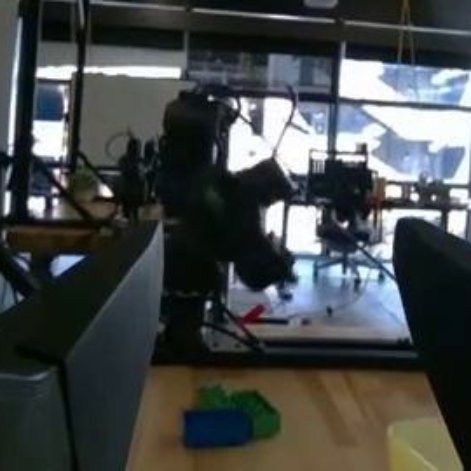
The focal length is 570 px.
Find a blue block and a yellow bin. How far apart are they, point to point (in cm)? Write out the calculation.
Blue block: pixel (217, 428), depth ≈ 56.1 cm
Yellow bin: pixel (426, 442), depth ≈ 47.9 cm
Offset in the image plane ≈ 18.3 cm
Depth offset = 56.1 − 47.9 = 8.2 cm
Distance = √(offset in the image plane² + depth offset²) = √(18.3² + 8.2²) = 20.1 cm
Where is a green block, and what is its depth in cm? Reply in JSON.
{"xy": [248, 400], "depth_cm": 61.7}
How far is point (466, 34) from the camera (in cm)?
492.5
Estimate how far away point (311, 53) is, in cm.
493.4
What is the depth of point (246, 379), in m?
0.722
